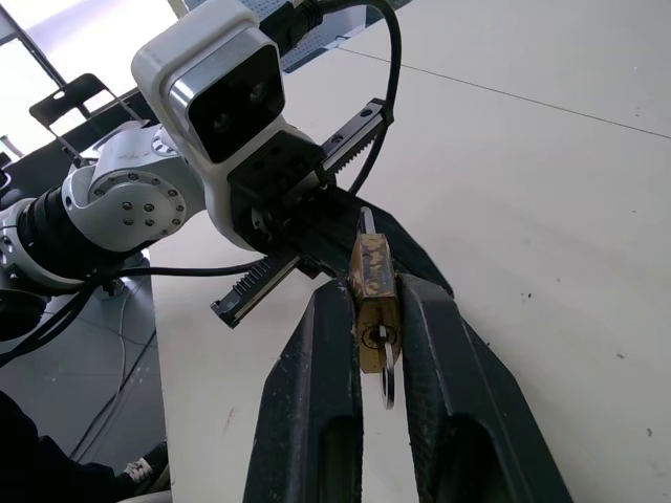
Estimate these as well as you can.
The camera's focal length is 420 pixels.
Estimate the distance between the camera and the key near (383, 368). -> 9.7 centimeters.
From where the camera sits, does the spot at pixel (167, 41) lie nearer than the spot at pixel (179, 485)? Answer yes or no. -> Yes.
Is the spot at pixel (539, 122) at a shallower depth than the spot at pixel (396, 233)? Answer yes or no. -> No.
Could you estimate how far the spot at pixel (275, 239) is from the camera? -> 18.4 centimeters.
